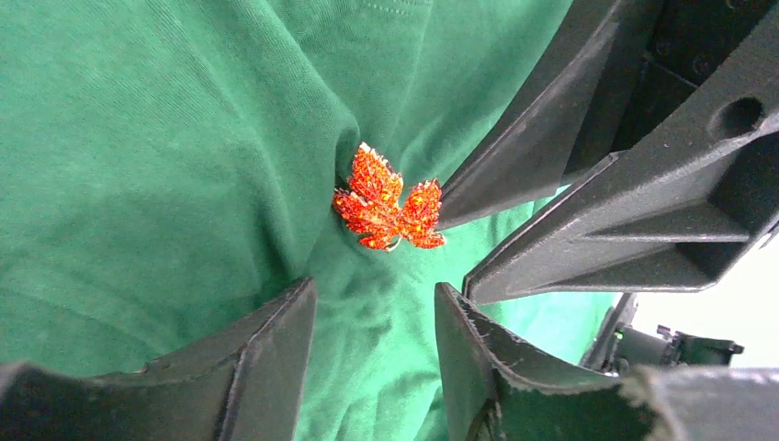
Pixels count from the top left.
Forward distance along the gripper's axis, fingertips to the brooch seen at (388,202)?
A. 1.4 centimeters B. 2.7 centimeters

B. 2.7 centimeters

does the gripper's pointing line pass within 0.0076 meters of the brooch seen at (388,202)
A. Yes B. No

B. No

